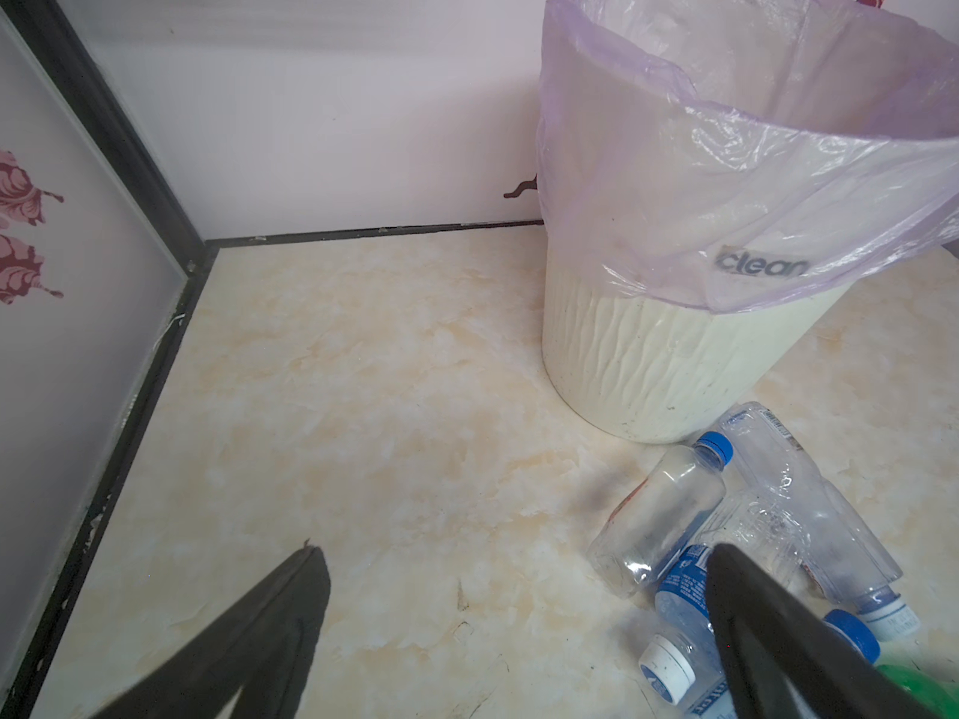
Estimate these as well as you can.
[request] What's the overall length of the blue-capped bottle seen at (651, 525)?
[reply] 16.3 centimetres.
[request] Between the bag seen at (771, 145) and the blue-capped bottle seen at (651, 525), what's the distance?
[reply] 25.3 centimetres.
